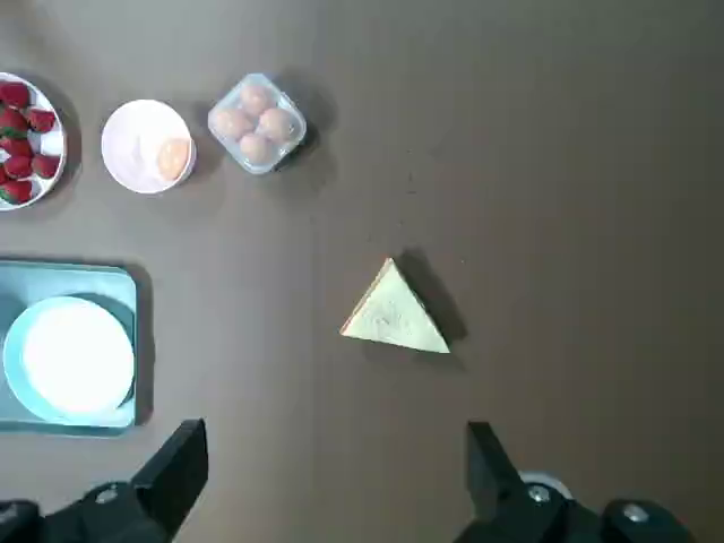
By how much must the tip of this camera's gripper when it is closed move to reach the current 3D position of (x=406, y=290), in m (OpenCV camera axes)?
(0.064, -0.033, 0.413)

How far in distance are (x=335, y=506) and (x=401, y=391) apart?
200 millimetres

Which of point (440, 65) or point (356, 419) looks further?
point (356, 419)

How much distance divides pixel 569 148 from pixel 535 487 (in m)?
0.59

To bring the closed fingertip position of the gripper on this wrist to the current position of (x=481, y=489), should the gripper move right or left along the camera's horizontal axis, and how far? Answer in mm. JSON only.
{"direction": "right", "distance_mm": 41}

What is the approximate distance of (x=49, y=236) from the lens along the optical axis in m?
0.62

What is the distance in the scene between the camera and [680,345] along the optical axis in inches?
24.23

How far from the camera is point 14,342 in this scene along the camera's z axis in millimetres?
603

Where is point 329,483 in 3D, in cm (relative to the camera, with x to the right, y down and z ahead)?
(-5.0, 31.1, 64.4)

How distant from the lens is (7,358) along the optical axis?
602mm

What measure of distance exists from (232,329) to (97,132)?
33.2 cm

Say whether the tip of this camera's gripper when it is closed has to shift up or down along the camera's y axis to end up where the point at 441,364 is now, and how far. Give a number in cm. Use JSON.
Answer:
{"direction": "down", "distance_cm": 7.6}

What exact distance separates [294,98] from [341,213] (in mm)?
167

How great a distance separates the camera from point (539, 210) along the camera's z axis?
60.3cm

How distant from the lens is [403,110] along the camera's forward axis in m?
0.59

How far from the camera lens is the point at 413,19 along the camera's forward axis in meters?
0.58

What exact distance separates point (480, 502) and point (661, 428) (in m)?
0.66

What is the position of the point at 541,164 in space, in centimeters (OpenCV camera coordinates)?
(24.3, -14.9, 59.7)

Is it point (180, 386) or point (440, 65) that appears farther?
point (180, 386)

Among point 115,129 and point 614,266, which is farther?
point 614,266

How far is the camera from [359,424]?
0.64 m

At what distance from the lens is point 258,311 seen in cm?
62.3

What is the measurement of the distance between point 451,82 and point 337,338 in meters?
0.39

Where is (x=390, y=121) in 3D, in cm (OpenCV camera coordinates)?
(3.7, -20.7, 59.6)

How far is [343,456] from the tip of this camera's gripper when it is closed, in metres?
0.53
